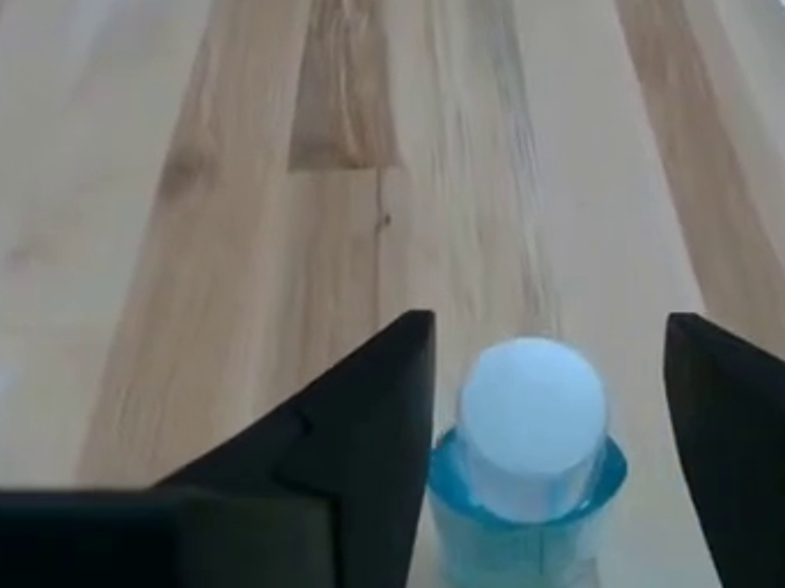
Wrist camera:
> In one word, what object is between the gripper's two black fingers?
Bottle
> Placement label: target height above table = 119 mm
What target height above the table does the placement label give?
The label gives a target height of 119 mm.
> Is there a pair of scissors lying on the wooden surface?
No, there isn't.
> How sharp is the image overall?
Soft and slightly blurry
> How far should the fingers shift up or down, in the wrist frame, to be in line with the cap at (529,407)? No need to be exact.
down by 1 centimetre
